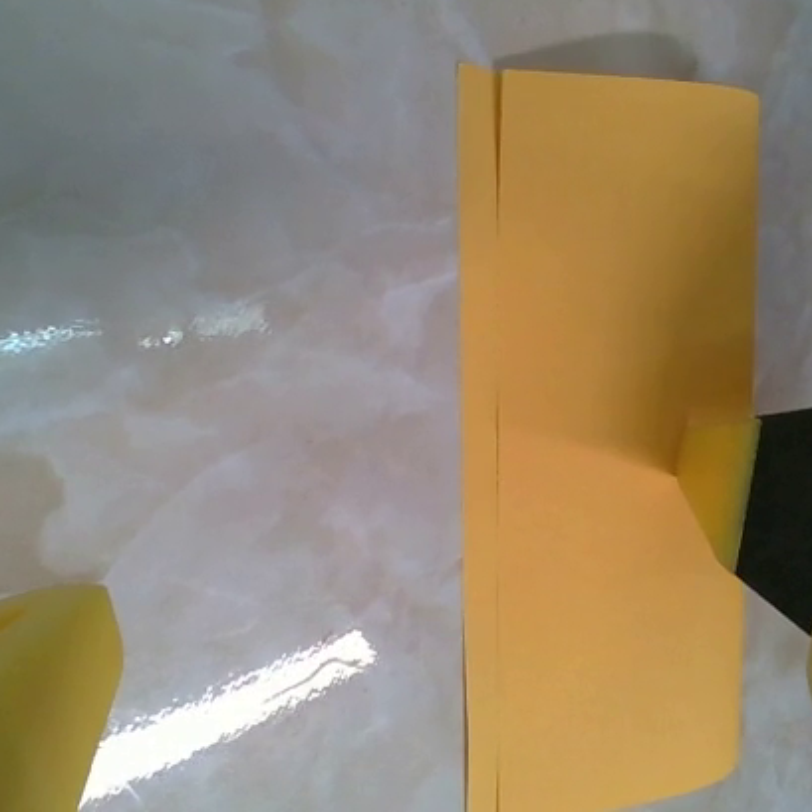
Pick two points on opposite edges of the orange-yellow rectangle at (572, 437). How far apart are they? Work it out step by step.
Physical size ≈ 6.6 cm
Opposite edges: (463, 437), (755, 437)
Apparent size = 755 − 463 = 292 px
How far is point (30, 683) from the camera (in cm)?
7.7
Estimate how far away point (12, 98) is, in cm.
12.4
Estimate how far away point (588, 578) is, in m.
0.22
